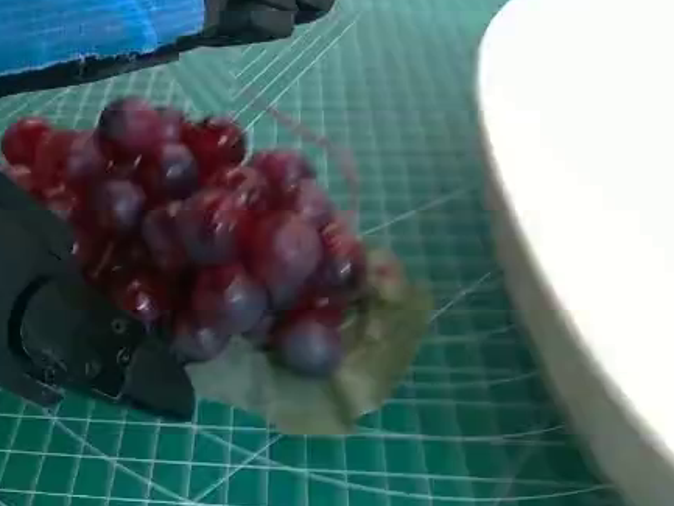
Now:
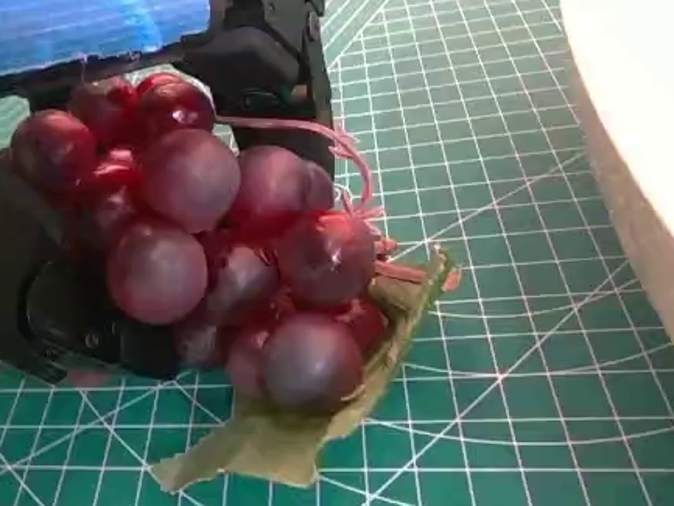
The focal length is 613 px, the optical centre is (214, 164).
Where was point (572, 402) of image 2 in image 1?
[454, 359]
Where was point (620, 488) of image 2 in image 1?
[479, 415]
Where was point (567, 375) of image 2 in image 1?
[453, 341]
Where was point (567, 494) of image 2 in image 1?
[445, 418]
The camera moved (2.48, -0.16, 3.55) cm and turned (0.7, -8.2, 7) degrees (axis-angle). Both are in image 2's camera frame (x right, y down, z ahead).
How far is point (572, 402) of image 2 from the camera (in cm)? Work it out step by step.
Same point in image 1: (454, 359)
Lens distortion: small
Without the rotation = (454, 359) rotated by (-0.7, 8.2, -7) degrees = (588, 343)
Shift in y = 343 - 402 = -59 px
Pixels from centre = 343 - 164 = 179 px
Depth = (focal length × move down - pixels from centre × move ahead) / shift = (613 × (-0.16) - 179 × 3.55) / (-59) = (-98.08 - 635.45) / (-59) = -733.53 / (-59) = 12.4 cm
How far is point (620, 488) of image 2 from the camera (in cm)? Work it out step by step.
Same point in image 1: (479, 415)
Lens distortion: small
Without the rotation = (479, 415) rotated by (-0.7, 8.2, -7) degrees = (625, 402)
Shift in y = 402 - 488 = -86 px
Pixels from centre = 402 - 164 = 238 px
Depth = (focal length × move down - pixels from centre × move ahead) / shift = (613 × (-0.16) - 238 × 3.55) / (-86) = (-98.08 - 844.9) / (-86) = -942.98 / (-86) = 11.0 cm
